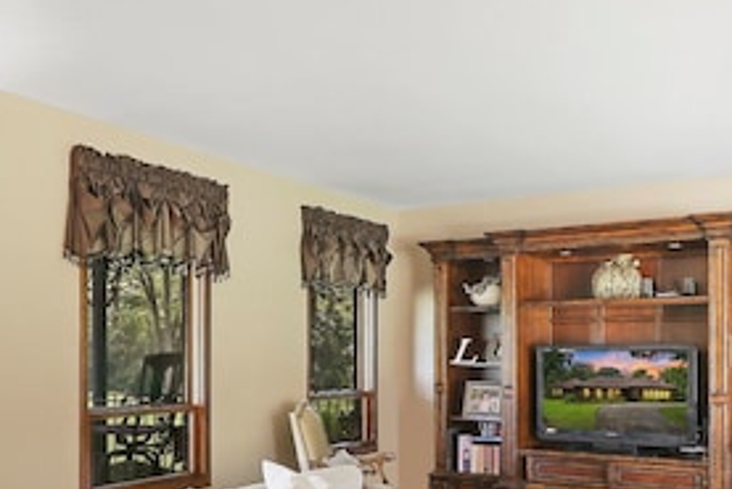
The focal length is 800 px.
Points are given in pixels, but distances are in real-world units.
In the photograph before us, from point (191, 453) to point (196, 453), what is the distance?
0.03 metres

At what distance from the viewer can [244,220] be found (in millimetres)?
5145

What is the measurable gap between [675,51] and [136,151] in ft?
9.03

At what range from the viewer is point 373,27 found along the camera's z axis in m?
3.11

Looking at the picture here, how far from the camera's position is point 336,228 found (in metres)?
5.89

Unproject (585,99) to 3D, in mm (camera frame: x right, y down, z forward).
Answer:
(1033, -662, 3936)

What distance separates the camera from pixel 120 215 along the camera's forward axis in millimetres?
4262

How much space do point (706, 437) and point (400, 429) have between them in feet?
8.00

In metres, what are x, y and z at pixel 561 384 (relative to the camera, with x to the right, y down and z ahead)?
(1.39, 1.02, 5.65)

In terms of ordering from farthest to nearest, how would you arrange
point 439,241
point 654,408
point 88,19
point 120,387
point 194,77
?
point 439,241 > point 654,408 > point 120,387 > point 194,77 > point 88,19

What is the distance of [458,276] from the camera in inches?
254

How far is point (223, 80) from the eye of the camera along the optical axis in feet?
12.0

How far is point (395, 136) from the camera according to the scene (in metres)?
4.56

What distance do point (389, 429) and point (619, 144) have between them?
9.81 ft

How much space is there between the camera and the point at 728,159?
5094mm

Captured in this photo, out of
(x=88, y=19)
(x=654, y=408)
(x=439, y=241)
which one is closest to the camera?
(x=88, y=19)

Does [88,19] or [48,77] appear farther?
[48,77]

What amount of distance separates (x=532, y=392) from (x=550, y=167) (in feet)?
5.35

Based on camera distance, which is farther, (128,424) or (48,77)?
(128,424)

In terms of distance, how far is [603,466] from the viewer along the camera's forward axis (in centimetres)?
524

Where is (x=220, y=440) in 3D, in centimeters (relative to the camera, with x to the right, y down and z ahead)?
(-89, 120, 476)

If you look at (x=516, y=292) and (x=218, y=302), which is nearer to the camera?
(x=218, y=302)

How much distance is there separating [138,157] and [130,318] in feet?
2.91
